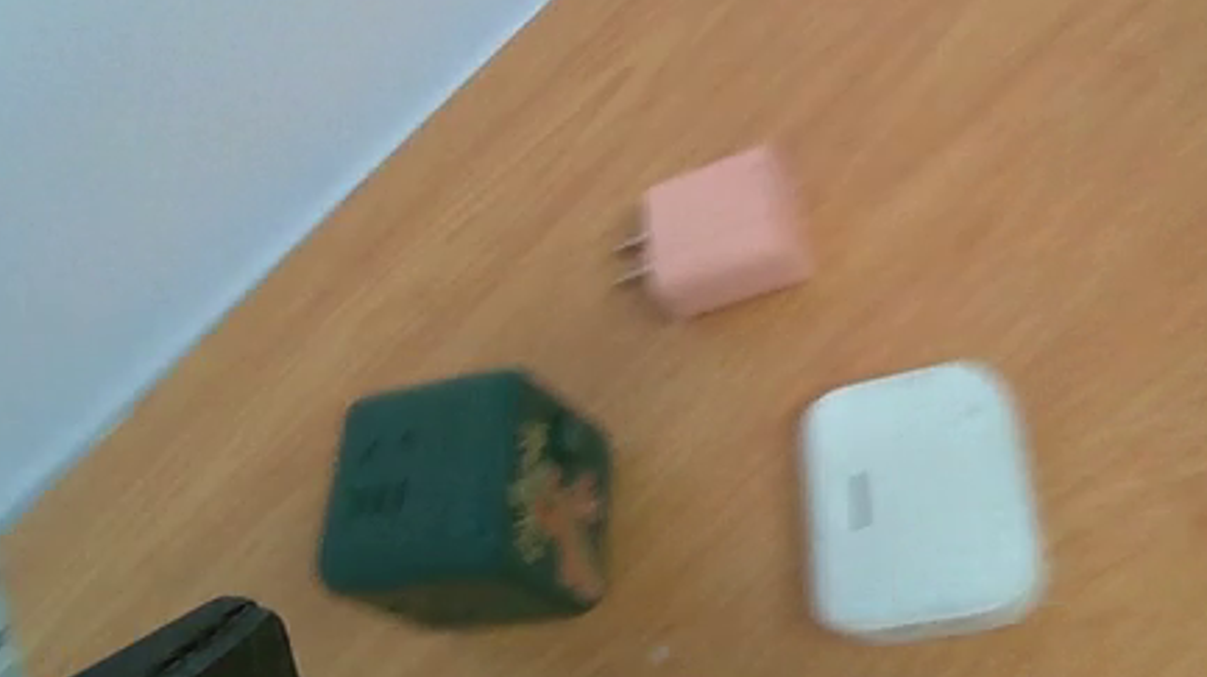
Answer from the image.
Of the dark green socket cube at (469, 491) and the pink adapter at (717, 240), the one sitting further away is the pink adapter.
In reality, the pink adapter at (717, 240) is 1.9 in wide.
Edge to edge, the dark green socket cube at (469, 491) spans 3.0 in.
